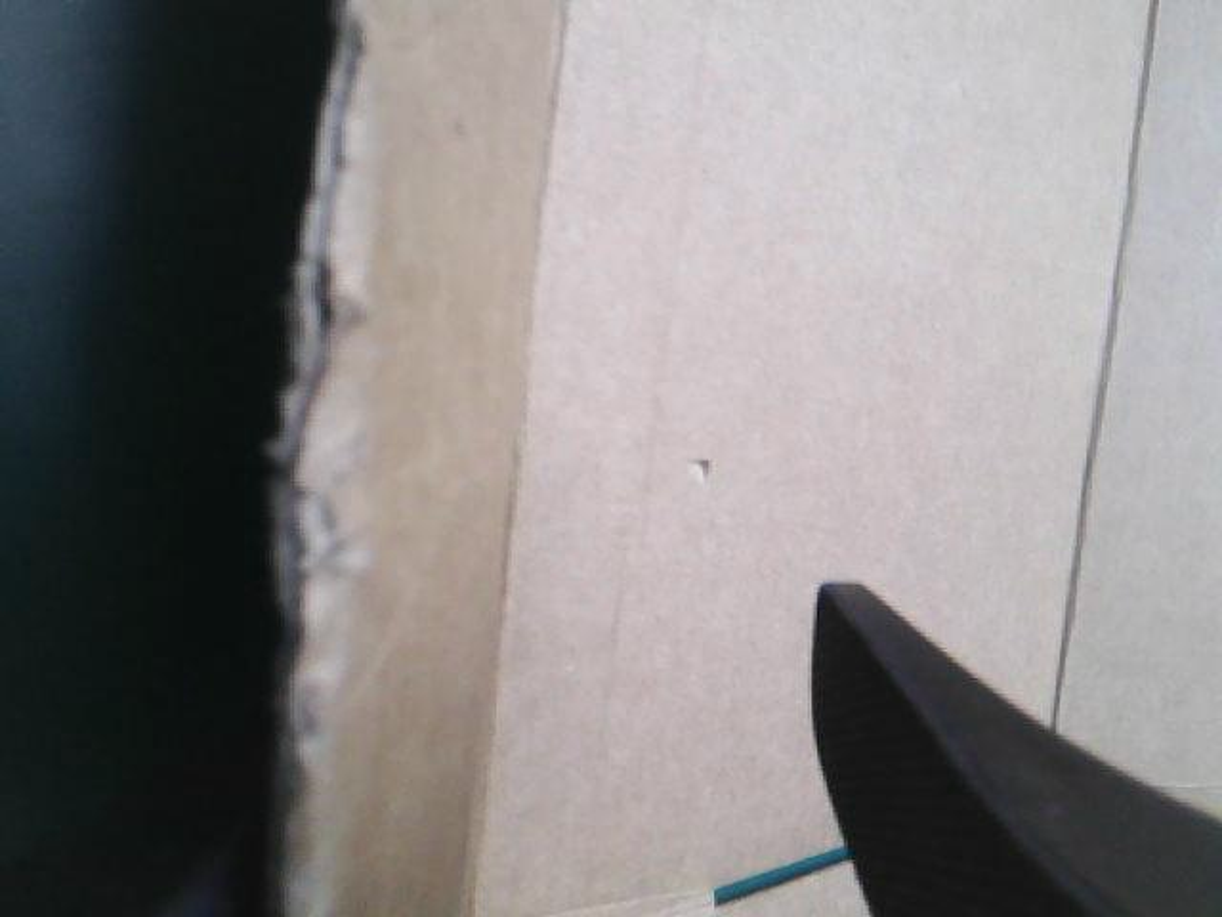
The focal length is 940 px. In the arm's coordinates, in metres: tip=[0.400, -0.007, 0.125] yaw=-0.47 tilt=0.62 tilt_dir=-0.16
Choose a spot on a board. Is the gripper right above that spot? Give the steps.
Board: at (800, 285)
Going straight down, the gripper lands at: (435, 548)
Error right in the image ≈ 0.089 m
Error up in the image ≈ 0.041 m
Image right, in the arm's axes = (cos(yaw), sin(yaw)) = (cos(-0.47), sin(-0.47)) = (0.892, -0.453)
Image up, in the arm's axes = (-sin(yaw), cos(yaw)) = (0.453, 0.892)
Move = error right * image right + error up * image up = 0.089 * (0.892, -0.453) + 0.041 * (0.453, 0.892) = (0.098, -0.004) m
Goal = tip + move = (0.400, -0.007) + (0.098, -0.004) = (0.498, -0.011) m
Distance to move = sqrt(0.098^2 + (-0.004)^2) = 0.098 m
Lined up (within 0.02 m)? 0.098 >= 0.02, so no
